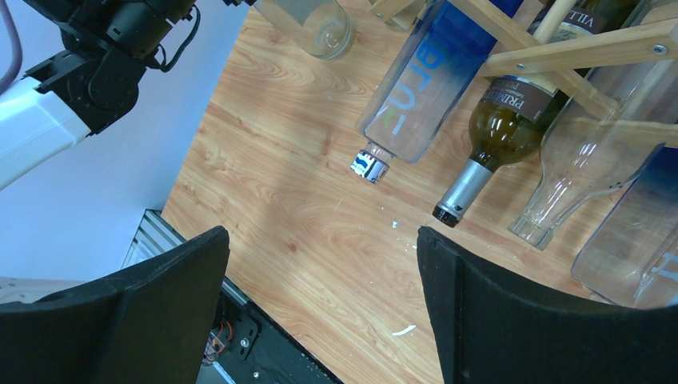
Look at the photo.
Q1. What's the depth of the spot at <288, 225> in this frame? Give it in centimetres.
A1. 56.0

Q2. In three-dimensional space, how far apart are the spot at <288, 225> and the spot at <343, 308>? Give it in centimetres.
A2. 15.9

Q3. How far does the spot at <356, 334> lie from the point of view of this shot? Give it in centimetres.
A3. 47.0

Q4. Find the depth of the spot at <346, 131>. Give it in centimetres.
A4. 53.3

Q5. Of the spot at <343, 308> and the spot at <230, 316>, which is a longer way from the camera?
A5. spot at <230, 316>

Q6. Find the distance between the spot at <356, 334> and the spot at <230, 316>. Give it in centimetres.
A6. 23.5

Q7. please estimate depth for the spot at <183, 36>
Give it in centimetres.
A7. 66.1

